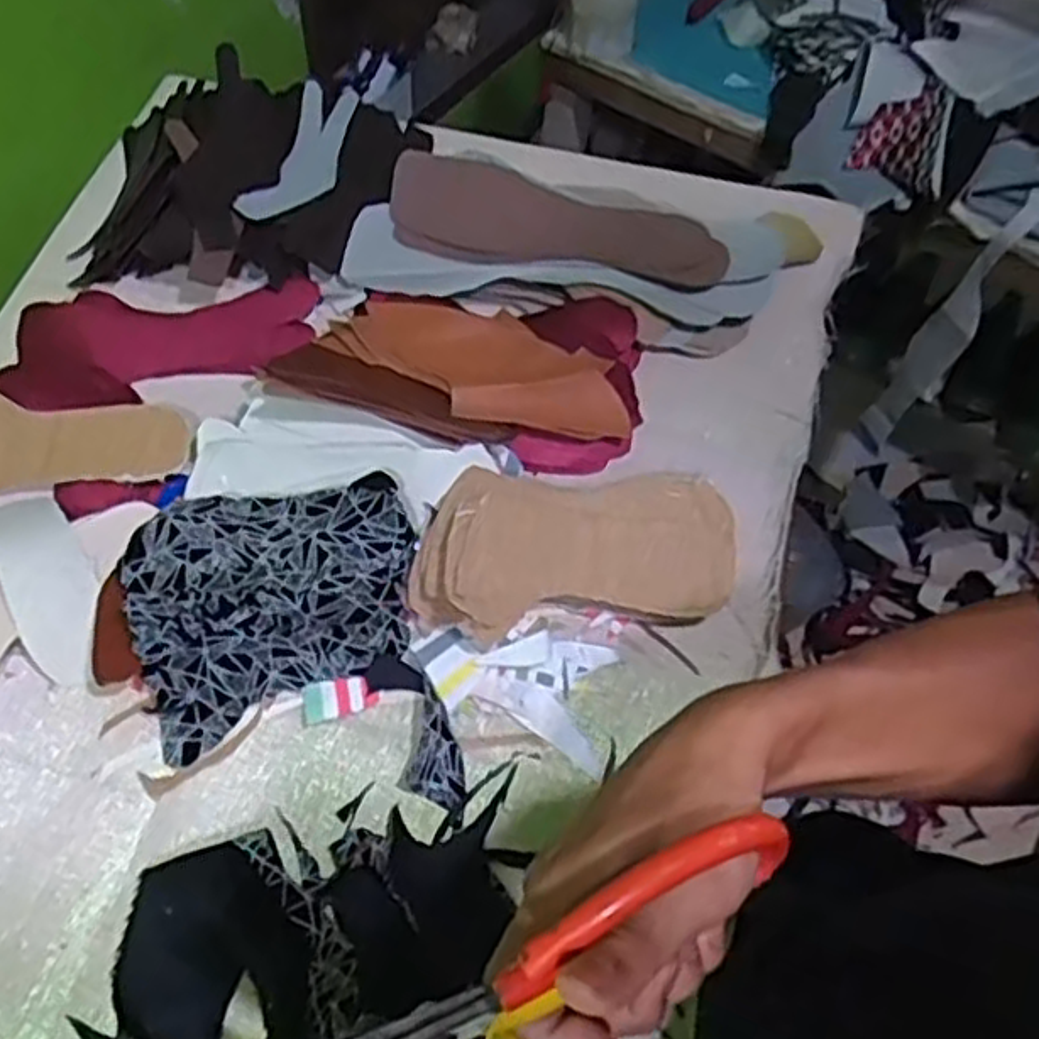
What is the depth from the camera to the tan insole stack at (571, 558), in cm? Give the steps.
Opposite edges: (415, 554), (736, 564)
Physical size across the view ≈ 19.9 cm
Size in pixels = √((736 − 415)² + (564 − 554)²) = 321 px
Focal length ≈ 990 px
Depth = focal length × physical size / size in pixels = 990 × 19.9 / 321 = 61.4 cm
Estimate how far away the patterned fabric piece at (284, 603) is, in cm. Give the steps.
Opposite edges: (126, 622), (416, 539)
Physical size across the view ≈ 18.6 cm
Size in pixels = √((416 − 126)² + (622 − 539)²) = 302 px
Depth = focal length × physical size / size in pixels = 990 × 18.6 / 302 = 61.0 cm
